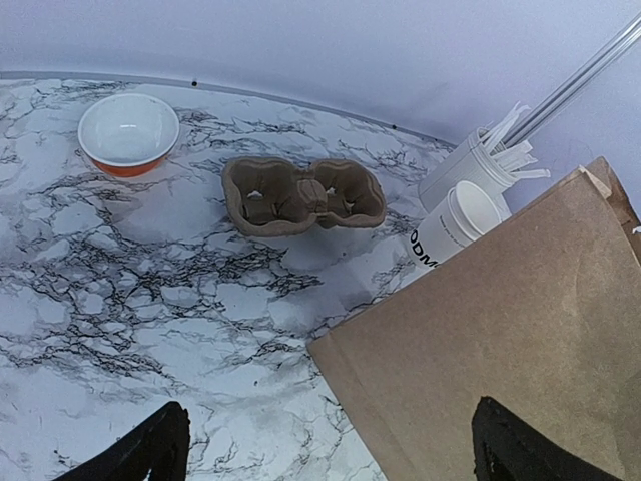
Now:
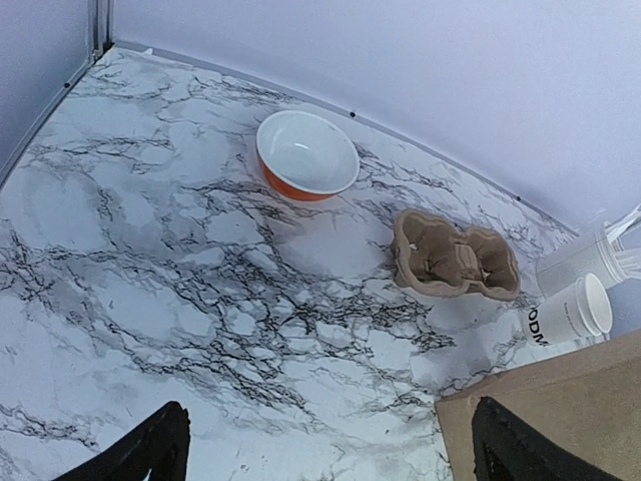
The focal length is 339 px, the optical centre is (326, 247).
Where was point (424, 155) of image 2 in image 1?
[271, 104]
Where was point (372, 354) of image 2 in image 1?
[223, 307]
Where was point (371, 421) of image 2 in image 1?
[235, 374]
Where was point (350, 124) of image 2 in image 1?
[187, 93]
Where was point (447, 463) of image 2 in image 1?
[337, 406]
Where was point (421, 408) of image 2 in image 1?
[290, 353]
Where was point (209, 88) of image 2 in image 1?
[50, 96]
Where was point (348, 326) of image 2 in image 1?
[193, 284]
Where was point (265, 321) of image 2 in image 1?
[112, 296]
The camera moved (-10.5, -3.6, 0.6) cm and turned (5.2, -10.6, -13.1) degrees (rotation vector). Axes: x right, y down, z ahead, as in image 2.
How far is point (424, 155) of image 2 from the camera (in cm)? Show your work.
In image 1: (271, 104)
Lens distortion: too large to triangulate
Depth by eye ≈ 53.0 cm
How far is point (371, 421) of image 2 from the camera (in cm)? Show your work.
In image 1: (235, 374)
Lens distortion: too large to triangulate
Depth by eye ≈ 30.0 cm
